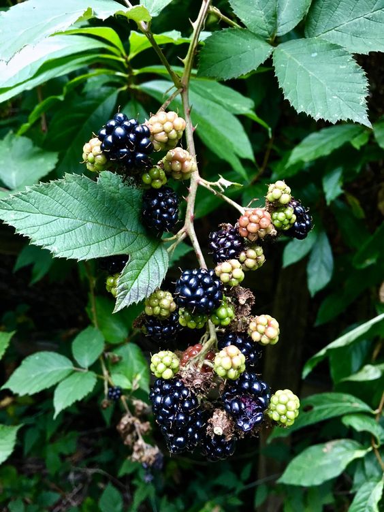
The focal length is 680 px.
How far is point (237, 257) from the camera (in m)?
0.235
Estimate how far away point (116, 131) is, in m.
0.215
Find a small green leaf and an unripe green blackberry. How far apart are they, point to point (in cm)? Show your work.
Small green leaf: pixel (321, 80), depth: about 25.3 cm
Unripe green blackberry: pixel (165, 130), depth: about 22.2 cm
Offset across the image: about 6.1 cm
Depth offset = 25.3 - 22.2 = 3.1 cm
Distance = sqrt(offset across the image^2 + depth offset^2) = sqrt(6.1^2 + 3.1^2) = 6.8 cm
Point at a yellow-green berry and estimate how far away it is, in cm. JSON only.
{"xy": [229, 363], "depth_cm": 21.9}
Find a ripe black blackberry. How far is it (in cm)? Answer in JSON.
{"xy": [177, 414], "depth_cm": 22.8}
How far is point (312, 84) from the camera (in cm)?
25.4
